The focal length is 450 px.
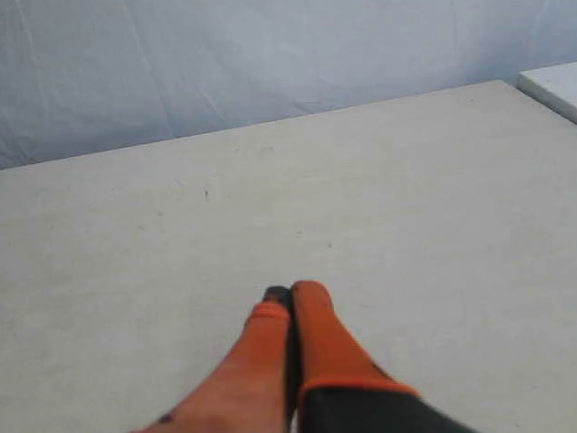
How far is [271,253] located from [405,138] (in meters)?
0.279

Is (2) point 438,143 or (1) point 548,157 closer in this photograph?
(1) point 548,157

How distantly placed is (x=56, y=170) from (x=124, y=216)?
8.88 inches

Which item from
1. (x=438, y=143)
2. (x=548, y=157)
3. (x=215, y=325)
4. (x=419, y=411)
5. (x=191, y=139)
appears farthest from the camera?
(x=191, y=139)

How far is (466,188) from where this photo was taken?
0.497 metres

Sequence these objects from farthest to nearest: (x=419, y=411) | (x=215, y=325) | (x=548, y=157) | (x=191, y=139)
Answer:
1. (x=191, y=139)
2. (x=548, y=157)
3. (x=215, y=325)
4. (x=419, y=411)

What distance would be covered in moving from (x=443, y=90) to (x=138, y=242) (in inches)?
21.26

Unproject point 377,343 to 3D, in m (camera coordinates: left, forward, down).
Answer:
(-0.067, 0.348, 0.096)

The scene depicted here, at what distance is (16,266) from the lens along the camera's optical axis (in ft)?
1.641

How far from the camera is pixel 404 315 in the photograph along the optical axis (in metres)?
0.366

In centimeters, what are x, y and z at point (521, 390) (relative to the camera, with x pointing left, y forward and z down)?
(-15.1, 30.2, 11.3)

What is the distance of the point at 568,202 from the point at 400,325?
23.3 centimetres

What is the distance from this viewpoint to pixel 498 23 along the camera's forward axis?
0.714m

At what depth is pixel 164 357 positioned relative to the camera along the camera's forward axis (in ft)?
1.205

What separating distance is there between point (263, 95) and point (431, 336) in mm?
518

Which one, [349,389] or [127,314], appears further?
[127,314]

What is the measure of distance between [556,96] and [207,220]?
503 mm

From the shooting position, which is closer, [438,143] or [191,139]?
[438,143]

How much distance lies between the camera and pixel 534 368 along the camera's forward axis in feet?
1.029

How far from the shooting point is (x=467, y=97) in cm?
70.3

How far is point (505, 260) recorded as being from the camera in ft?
1.308

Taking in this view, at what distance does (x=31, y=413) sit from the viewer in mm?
342

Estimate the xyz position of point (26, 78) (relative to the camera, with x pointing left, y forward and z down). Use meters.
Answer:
(0.402, 0.690, -0.212)
